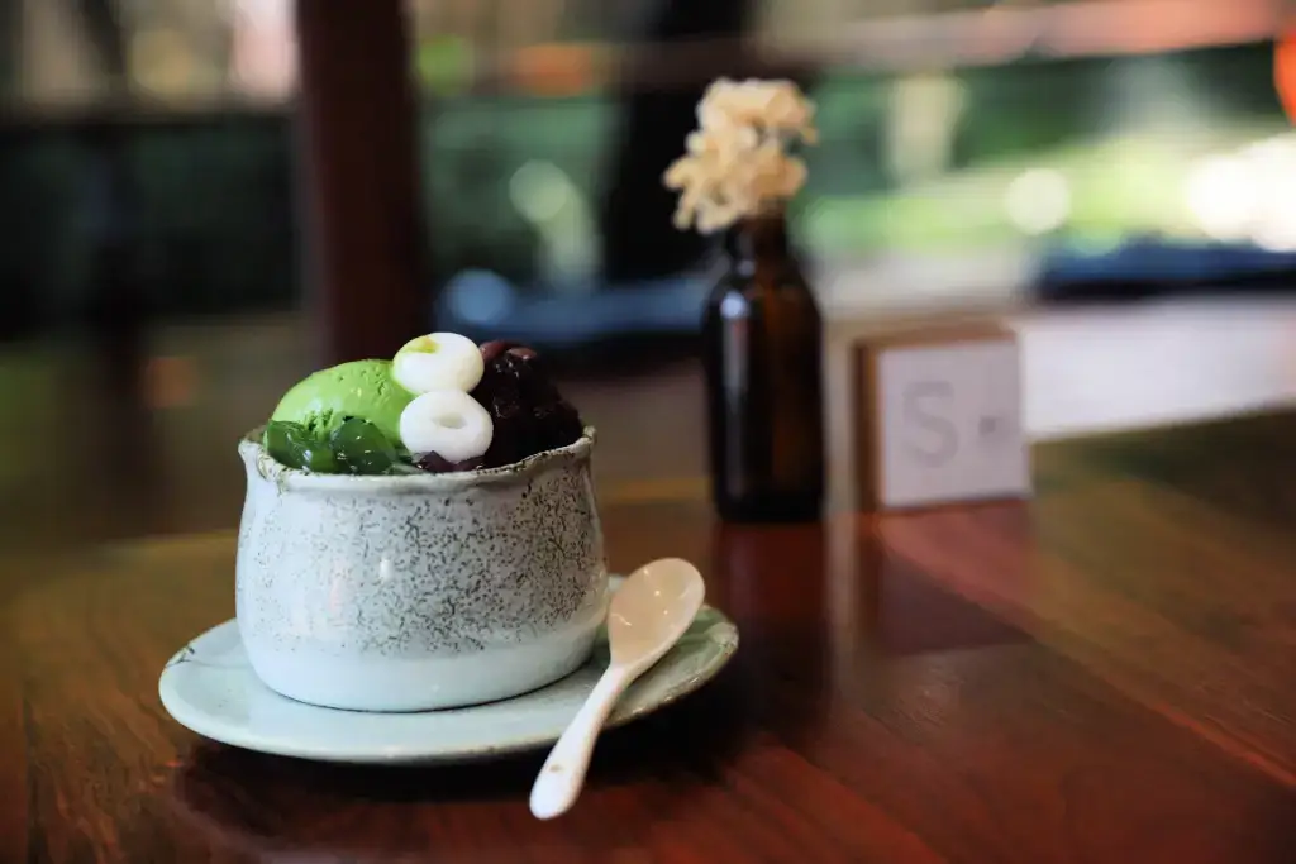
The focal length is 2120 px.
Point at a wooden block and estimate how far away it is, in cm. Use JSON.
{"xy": [939, 418], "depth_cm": 90.8}
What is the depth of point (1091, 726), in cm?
63.4
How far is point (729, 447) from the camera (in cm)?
89.8
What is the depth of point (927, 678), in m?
0.68
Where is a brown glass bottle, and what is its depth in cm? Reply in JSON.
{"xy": [765, 380], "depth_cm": 89.3}
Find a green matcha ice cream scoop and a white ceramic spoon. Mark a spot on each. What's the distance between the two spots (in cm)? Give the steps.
Green matcha ice cream scoop: pixel (347, 397), depth ≈ 64.4 cm
White ceramic spoon: pixel (633, 657), depth ≈ 63.9 cm
Offset in the image plane ≈ 11.7 cm
Depth offset = 64.4 - 63.9 = 0.5 cm
Distance = √(offset in the image plane² + depth offset²) = √(11.7² + 0.5²) = 11.7 cm
